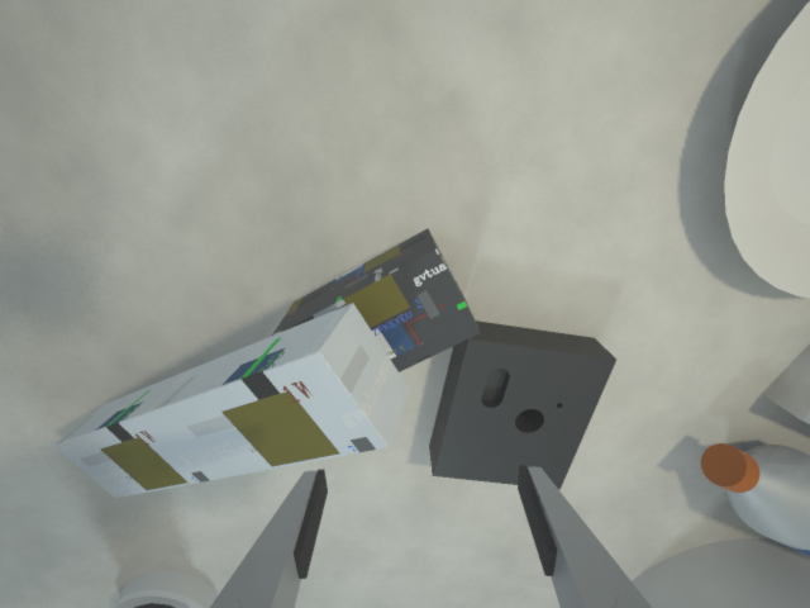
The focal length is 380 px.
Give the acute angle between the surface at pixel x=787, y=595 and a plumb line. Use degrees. 2
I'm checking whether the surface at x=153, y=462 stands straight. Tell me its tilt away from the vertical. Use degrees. 73
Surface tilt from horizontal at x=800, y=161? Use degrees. 0
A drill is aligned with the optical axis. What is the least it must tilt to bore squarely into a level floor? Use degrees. 22
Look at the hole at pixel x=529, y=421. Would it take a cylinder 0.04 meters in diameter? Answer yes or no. no
